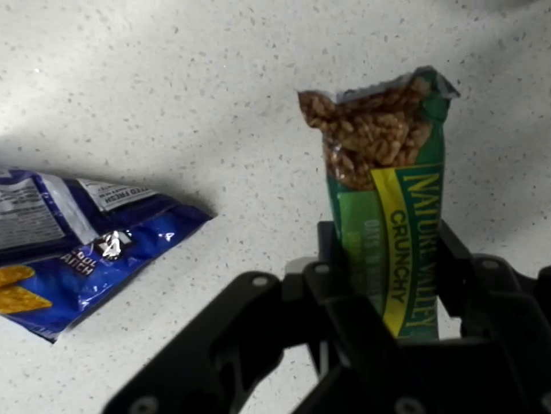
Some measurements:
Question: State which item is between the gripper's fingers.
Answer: The green Nature Valley packet

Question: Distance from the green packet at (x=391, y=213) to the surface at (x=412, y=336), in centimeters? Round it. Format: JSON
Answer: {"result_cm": 5}

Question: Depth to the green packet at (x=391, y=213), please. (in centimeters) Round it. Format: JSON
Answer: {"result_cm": 14}

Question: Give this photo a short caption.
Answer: Granola bar at a black gripper, blue chip bag nearby

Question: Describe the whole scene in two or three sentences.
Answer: A black gripper reaches in from the bottom of the view around a green and yellow Nature Valley Crunchy granola bar packet. To the left, partly out of frame, lies a shiny blue snack bag with a picture of chips on it. Both are over a pale, speckled surface.

